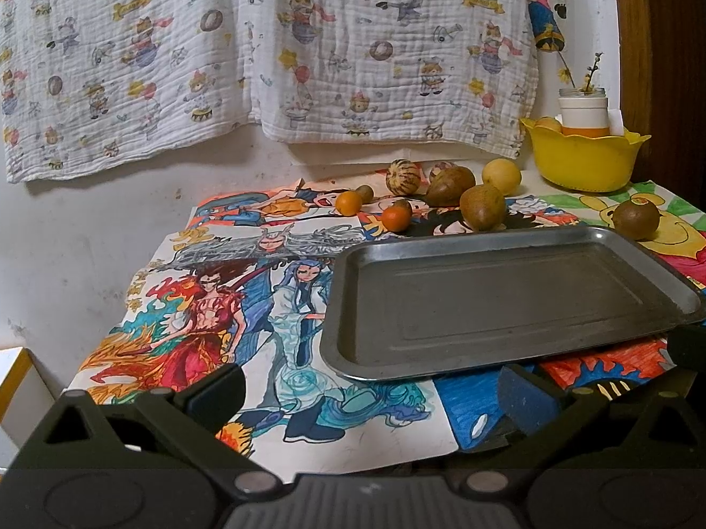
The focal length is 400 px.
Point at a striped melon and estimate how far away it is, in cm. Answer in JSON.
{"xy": [402, 176], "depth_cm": 55.6}
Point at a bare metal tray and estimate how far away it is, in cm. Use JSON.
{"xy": [518, 307], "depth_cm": 29.9}
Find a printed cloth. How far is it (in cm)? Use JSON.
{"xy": [261, 35], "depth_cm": 46.1}
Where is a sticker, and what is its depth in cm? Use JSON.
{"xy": [639, 202], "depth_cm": 37.6}
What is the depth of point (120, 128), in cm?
52.0
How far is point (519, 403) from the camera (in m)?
0.12
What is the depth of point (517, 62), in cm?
55.4
